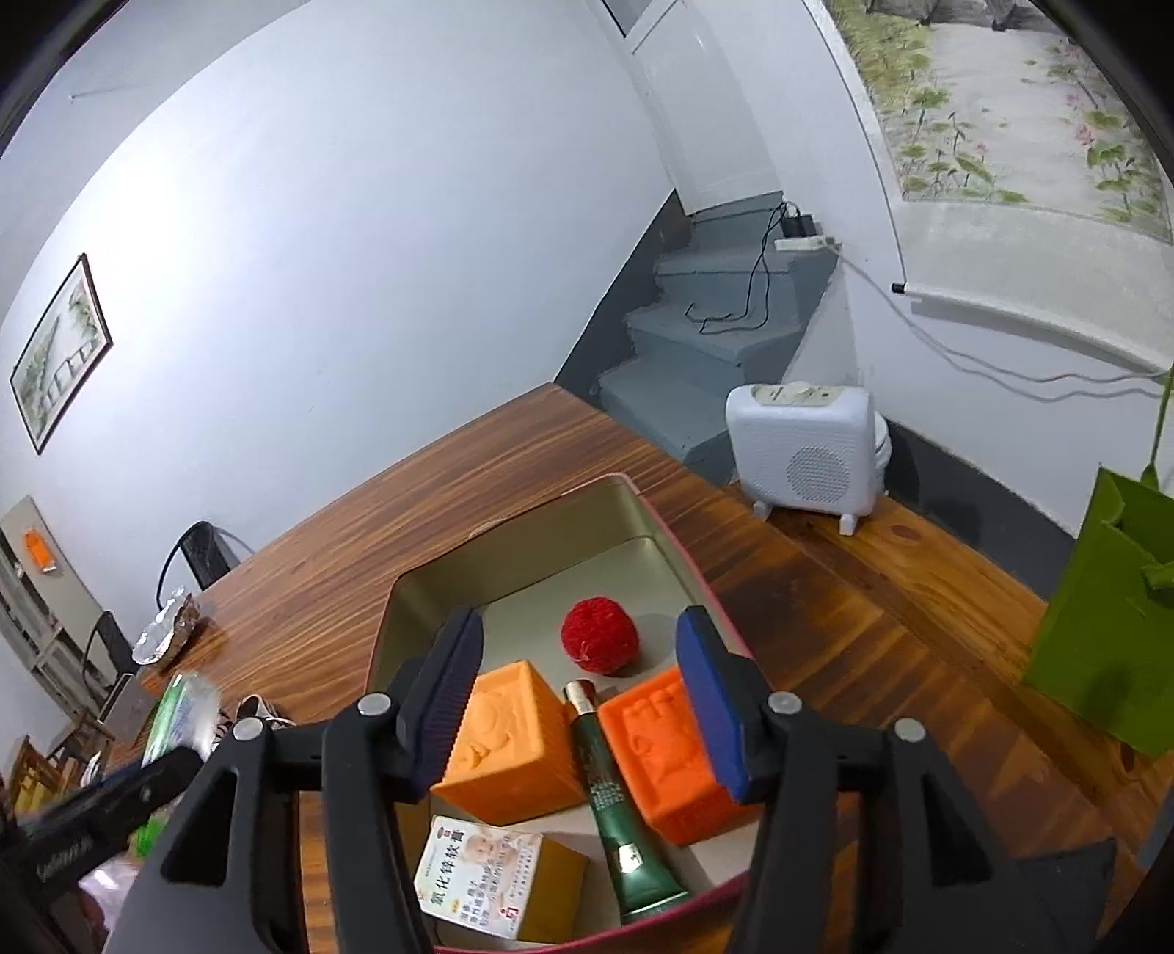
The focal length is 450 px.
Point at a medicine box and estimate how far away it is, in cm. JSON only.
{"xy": [491, 872], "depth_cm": 11.6}
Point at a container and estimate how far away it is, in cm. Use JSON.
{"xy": [513, 539], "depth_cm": 30.2}
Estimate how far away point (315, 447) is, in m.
1.759
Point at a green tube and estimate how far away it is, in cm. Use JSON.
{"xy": [615, 800], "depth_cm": 15.4}
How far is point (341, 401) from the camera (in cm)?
170.7
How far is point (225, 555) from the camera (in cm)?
180.5
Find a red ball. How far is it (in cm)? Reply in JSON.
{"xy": [598, 634], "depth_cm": 21.6}
